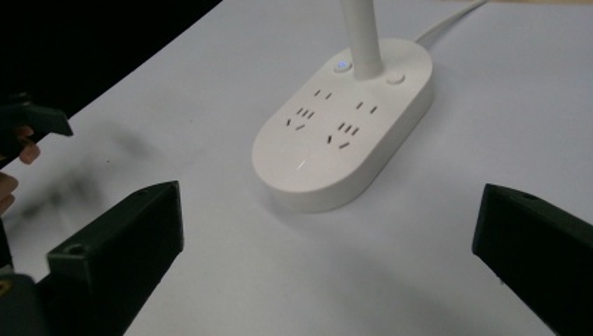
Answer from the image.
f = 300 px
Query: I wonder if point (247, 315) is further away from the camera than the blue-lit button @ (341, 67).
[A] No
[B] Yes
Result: A
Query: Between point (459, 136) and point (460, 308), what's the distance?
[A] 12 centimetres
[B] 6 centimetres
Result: A
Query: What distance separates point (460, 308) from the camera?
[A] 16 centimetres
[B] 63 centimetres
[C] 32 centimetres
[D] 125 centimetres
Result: A
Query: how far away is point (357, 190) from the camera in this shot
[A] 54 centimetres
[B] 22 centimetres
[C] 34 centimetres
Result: B
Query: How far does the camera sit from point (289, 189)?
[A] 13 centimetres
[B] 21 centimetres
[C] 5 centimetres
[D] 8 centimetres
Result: B
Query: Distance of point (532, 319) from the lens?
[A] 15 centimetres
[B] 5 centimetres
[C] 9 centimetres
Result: A
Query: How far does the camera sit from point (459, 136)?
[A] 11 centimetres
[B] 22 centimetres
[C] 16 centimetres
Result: B
